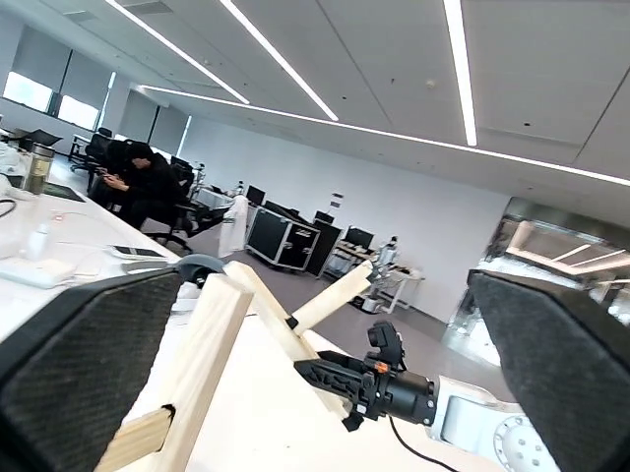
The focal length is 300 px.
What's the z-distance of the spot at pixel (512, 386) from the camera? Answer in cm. Close to 6.8 cm.
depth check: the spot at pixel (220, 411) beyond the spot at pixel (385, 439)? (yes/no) No.
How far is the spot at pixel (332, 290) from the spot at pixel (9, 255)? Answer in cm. Just about 62.3 cm.
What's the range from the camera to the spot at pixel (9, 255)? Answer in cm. Around 54.6 cm.
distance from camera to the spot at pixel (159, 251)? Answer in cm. Roughly 100.3 cm from the viewpoint.
